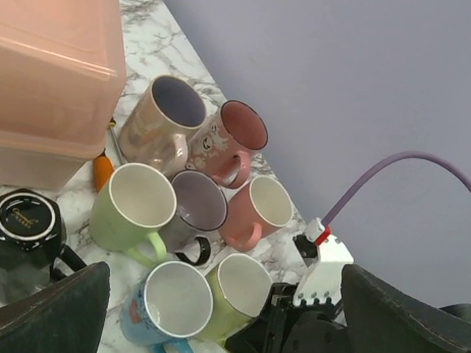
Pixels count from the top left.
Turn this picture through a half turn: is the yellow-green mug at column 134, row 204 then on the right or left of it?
right

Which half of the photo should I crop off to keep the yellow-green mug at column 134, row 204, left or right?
right

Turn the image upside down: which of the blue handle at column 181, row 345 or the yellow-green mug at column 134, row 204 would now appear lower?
the yellow-green mug

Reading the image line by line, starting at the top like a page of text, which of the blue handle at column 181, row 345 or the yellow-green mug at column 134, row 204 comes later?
the blue handle

